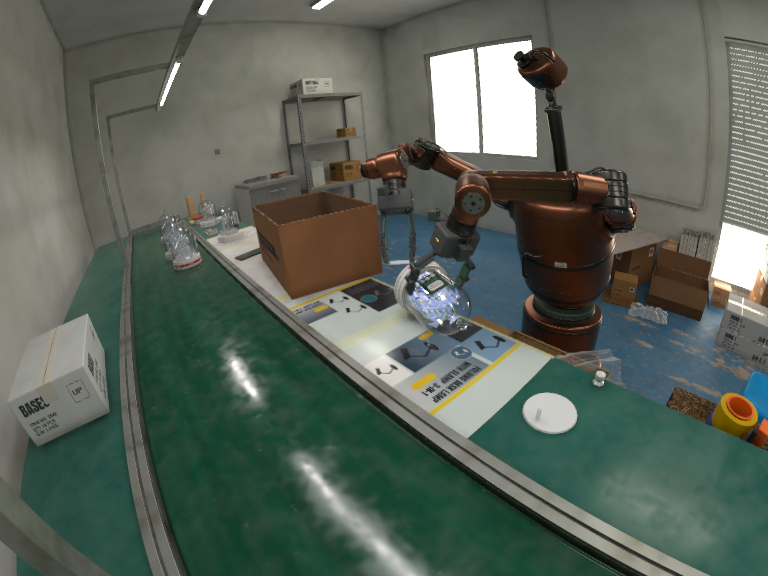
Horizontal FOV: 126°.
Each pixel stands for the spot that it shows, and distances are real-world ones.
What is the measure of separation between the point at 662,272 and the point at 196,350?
317.5 cm

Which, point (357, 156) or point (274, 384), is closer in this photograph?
point (274, 384)

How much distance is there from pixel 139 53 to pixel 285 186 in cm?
235.1

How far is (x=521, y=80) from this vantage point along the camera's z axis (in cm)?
314.8

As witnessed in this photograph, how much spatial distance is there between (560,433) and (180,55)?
6.607 feet

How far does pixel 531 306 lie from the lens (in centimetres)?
148.0

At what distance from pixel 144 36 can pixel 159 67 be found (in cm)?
224.7

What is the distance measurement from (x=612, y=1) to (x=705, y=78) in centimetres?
109.8

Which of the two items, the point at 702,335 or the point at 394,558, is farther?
the point at 702,335

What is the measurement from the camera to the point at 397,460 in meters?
0.522

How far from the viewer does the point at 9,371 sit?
2.217ft

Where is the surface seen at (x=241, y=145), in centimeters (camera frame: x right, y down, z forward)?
(-166.6, -166.6, 363.1)

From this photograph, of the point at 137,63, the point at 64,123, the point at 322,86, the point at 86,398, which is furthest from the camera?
the point at 322,86

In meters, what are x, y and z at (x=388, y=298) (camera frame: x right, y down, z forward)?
(0.013, 0.031, 1.049)

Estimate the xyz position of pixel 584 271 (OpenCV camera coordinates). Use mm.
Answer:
(720, -59, 1115)

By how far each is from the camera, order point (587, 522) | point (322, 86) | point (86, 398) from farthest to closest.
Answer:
1. point (322, 86)
2. point (86, 398)
3. point (587, 522)

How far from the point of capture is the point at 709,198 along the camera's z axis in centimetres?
203.0

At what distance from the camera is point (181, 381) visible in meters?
0.732

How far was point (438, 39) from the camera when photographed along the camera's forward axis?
361.4 centimetres

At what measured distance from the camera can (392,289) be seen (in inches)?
43.43

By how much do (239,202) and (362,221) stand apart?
318.1cm

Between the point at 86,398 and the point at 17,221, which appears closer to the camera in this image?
the point at 86,398

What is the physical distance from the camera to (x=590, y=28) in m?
2.252
